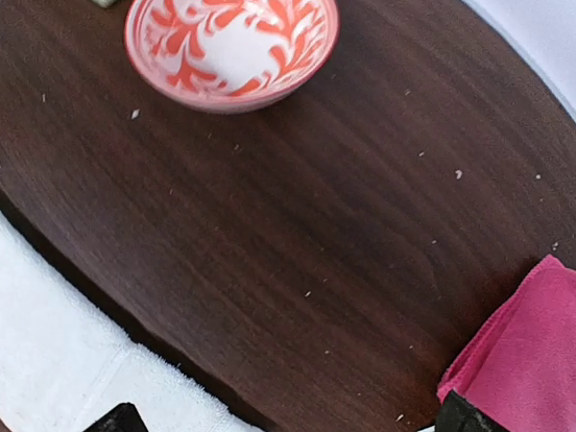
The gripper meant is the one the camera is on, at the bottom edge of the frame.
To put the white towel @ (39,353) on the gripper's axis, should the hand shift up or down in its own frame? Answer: down
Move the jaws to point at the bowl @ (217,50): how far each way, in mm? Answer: left by 48 / up by 117
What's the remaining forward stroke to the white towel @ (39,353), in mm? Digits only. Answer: 79
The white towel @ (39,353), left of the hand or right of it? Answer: left
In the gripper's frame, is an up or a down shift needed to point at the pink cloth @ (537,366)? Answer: down
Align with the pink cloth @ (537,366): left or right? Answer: right
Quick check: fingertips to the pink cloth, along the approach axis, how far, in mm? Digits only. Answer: 55
